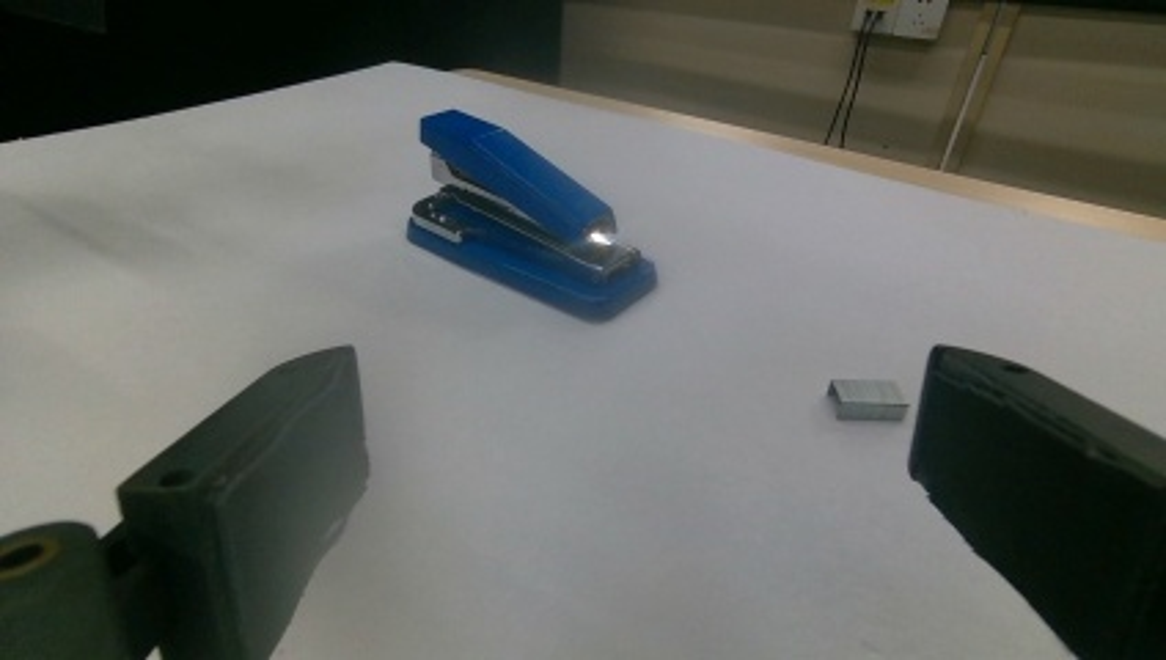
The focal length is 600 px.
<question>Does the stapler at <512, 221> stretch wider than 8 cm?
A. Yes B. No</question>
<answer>B. No</answer>
